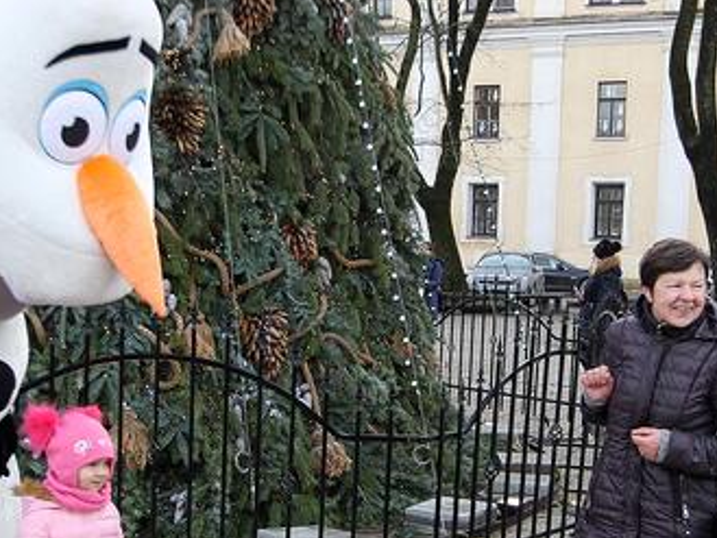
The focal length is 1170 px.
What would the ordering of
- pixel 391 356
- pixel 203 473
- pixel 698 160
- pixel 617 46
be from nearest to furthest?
pixel 203 473, pixel 391 356, pixel 698 160, pixel 617 46

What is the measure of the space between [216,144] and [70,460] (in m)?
3.35

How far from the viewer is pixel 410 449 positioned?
752cm

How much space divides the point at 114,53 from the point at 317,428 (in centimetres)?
393

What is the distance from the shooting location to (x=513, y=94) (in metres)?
41.7

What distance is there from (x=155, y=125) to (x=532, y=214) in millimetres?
35615

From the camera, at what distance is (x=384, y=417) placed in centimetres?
723

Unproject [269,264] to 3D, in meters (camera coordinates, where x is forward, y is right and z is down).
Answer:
(6.70, -0.51, -0.02)

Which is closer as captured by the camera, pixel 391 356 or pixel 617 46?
pixel 391 356

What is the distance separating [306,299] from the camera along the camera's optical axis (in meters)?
6.83

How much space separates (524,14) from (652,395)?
3920cm

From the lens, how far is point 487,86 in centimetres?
4211

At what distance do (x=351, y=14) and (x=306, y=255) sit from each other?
157 cm

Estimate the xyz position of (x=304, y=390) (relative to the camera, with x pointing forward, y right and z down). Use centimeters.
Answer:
(681, -32, 71)

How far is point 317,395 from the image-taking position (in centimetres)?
682

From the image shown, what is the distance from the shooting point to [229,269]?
21.6ft

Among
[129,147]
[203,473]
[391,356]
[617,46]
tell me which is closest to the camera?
[129,147]

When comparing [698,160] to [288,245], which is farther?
[698,160]

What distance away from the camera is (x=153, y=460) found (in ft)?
20.0

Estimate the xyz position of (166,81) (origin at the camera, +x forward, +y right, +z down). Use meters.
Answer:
(6.41, -1.05, -1.02)

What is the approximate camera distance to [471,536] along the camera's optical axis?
550cm

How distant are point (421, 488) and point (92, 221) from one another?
468cm
